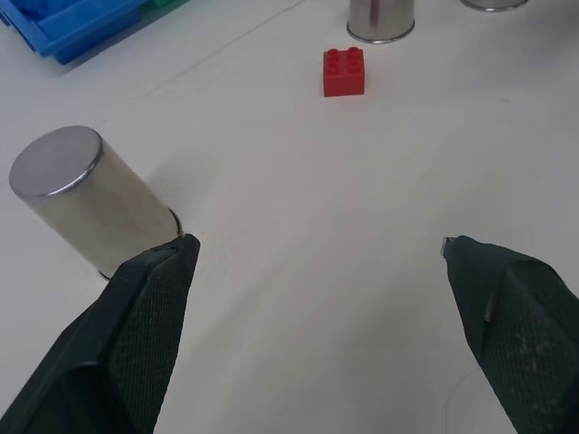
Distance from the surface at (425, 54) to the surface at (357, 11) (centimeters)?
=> 7.1
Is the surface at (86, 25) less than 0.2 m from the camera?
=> No.
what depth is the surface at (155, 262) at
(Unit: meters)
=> 0.077
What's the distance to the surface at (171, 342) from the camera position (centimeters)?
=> 8.0
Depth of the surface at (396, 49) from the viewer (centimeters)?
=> 31.4
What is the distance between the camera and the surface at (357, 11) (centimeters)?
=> 32.0
